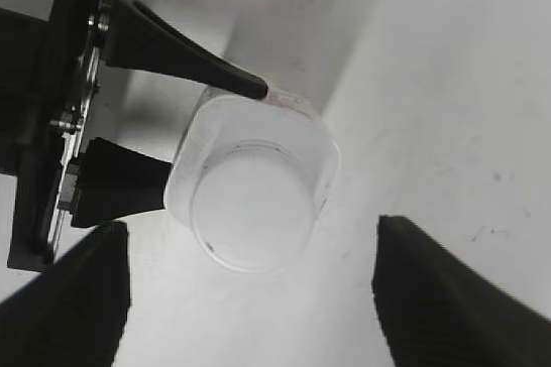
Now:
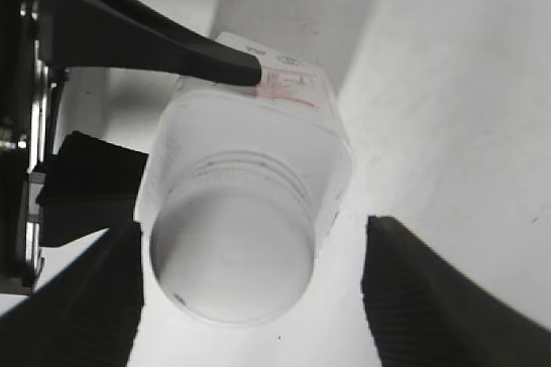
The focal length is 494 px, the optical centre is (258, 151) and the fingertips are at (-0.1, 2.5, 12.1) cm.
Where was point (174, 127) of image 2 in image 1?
[207, 120]
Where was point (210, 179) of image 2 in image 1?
[240, 156]
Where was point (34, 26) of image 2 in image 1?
[97, 35]
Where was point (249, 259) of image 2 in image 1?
[267, 217]
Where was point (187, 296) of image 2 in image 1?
[215, 244]
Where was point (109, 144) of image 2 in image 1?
[126, 149]
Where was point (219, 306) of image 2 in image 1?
[240, 253]
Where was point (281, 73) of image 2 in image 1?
[279, 94]
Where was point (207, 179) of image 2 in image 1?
[237, 156]
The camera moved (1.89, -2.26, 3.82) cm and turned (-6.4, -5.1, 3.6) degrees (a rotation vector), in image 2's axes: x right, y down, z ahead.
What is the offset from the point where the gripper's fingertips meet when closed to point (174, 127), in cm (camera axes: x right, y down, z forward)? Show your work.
In image 1: (207, 120)
Lens distortion: small
Corrected for the turn = (207, 120) rotated by (6.4, 5.1, -3.6) degrees = (247, 66)
Shift in x = 247 - 174 = 73 px
Pixels from centre = 247 - 258 = -11 px
Depth = (focal length * move right - pixels from centre * move ahead) / shift = (494 * 1.89 - (-11) * 3.82) / 73 = (933.66 - (-42.02)) / 73 = 975.68 / 73 = 13.4 cm
Right of the camera = (x - centre x) * depth / focal length = (174 - 258) * 13.4 / 494 = -2.3 cm
Down from the camera = (y - centre y) * depth / focal length = (127 - 151) * 13.4 / 494 = -0.7 cm
Offset = (right, down, depth) - fingertips = (-2.3, -0.7, 13.4) - (-0.1, 2.5, 12.1) = (-2.2, -3.2, 1.3) cm
Between the fingers? no
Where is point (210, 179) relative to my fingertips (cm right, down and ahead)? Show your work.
In image 1: (240, 156)
Lens distortion: small
Corrected for the turn = (240, 156) rotated by (6.4, 5.1, -3.6) degrees = (283, 100)
Shift in y = 100 - 179 = -79 px
Pixels from centre = 100 - 151 = -51 px
Depth = (focal length * move down - pixels from centre * move ahead) / shift = (494 * (-2.26) - (-51) * 3.82) / (-79) = (-1116.44 - (-194.82)) / (-79) = -921.62 / (-79) = 11.7 cm
Right of the camera = (x - centre x) * depth / focal length = (210 - 258) * 11.7 / 494 = -1.1 cm
Down from the camera = (y - centre y) * depth / focal length = (179 - 151) * 11.7 / 494 = 0.7 cm
Offset = (right, down, depth) - fingertips = (-1.1, 0.7, 11.7) - (-0.1, 2.5, 12.1) = (-1.0, -1.8, -0.4) cm
Between the fingers? no
